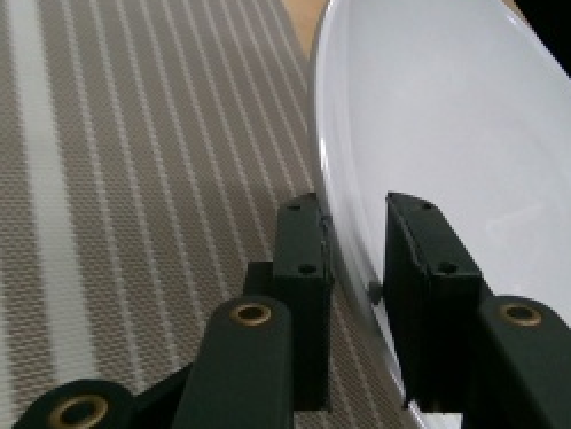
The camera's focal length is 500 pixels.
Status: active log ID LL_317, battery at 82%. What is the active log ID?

LL_317

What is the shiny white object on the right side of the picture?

It looks like a white plate or shallow dish.

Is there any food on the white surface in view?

No, there is no food on the white surface in view.

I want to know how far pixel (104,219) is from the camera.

Its depth is about 18.0 cm.

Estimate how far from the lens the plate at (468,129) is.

Somewhere near 19.1 cm.

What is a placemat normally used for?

A placemat is normally used to protect a table and mark a place setting during a meal.

